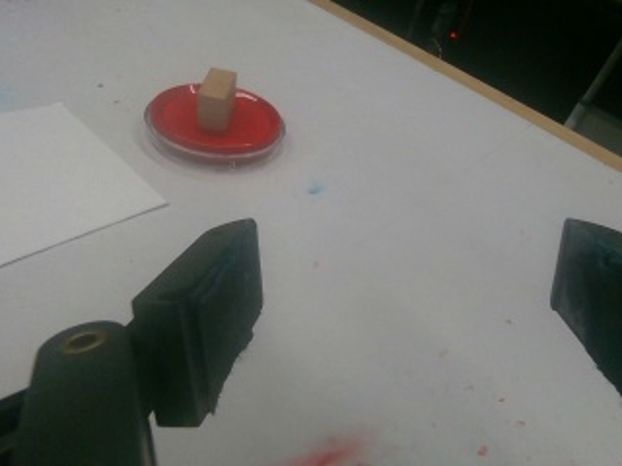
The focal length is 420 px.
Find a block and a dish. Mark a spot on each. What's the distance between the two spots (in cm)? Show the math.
Block: pixel (216, 99), depth ≈ 22.6 cm
Dish: pixel (257, 131), depth ≈ 25.4 cm
Offset across the image ≈ 1.7 cm
Depth offset = 25.4 − 22.6 = 2.8 cm
Total distance = √(offset across the image² + depth offset²) = √(1.7² + 2.8²) = 3.3 cm
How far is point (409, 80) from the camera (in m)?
0.417
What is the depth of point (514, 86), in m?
1.720
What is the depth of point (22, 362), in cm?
14.1
